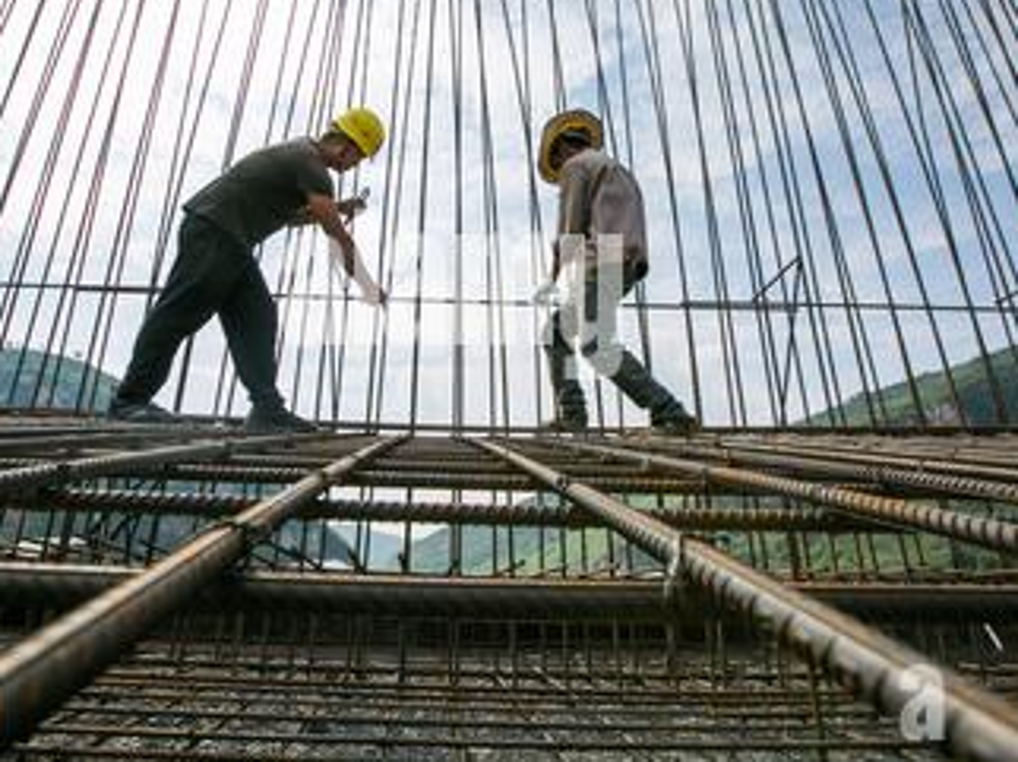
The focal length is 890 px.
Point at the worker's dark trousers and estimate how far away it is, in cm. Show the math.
Position in the image: (203, 298)
Edges: (150, 399), (232, 238)
Apparent size = √((232 - 150)² + (399 - 238)²) = 181 px
Actual size ≈ 85.1 cm
Depth = focal length · actual size / apparent size = 890 · 85.1 / 181 = 418.4 cm
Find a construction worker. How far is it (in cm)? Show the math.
Position in the image: (238, 270)
Edges: (153, 418), (352, 109)
Apparent size = √((352 - 153)² + (418 - 109)²) = 368 px
Actual size ≈ 178.5 cm
Depth = focal length · actual size / apparent size = 890 · 178.5 / 368 = 431.7 cm
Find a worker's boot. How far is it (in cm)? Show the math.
Position in the image: (652, 399)
Edges: (621, 365), (693, 431)
Apparent size = √((693 - 621)² + (431 - 365)²) = 98 px
Actual size ≈ 48.1 cm
Depth = focal length · actual size / apparent size = 890 · 48.1 / 98 = 436.8 cm
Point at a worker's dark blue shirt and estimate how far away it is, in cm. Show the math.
Position in the image: (263, 191)
Edges: (191, 213), (320, 162)
Apparent size = √((320 - 191)² + (213 - 162)²) = 139 px
Actual size ≈ 68.3 cm
Depth = focal length · actual size / apparent size = 890 · 68.3 / 139 = 437.3 cm
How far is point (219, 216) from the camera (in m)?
4.242
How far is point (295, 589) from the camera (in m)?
1.389
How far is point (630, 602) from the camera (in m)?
1.384
